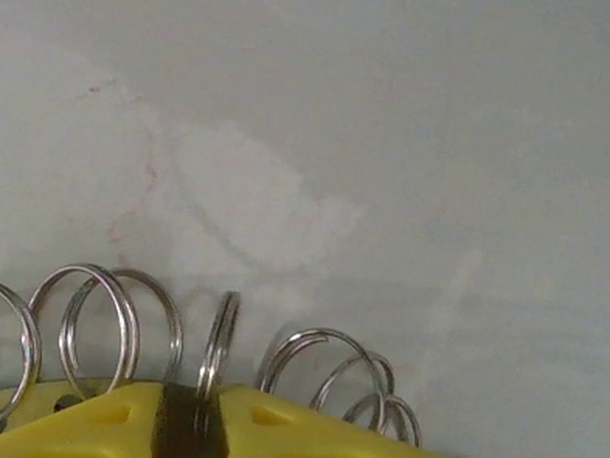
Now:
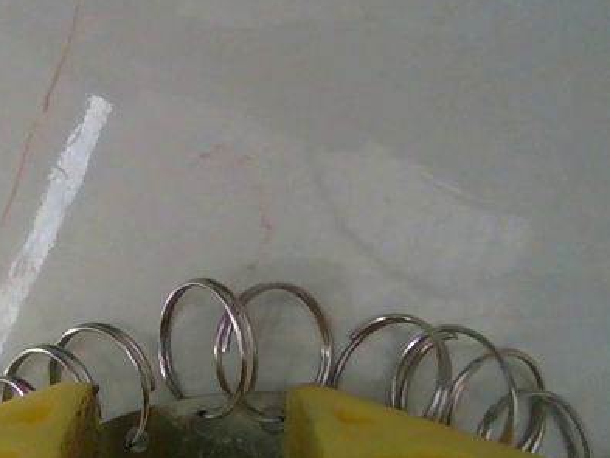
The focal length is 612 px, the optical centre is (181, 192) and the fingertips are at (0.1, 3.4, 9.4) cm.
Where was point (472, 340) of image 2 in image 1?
[343, 343]
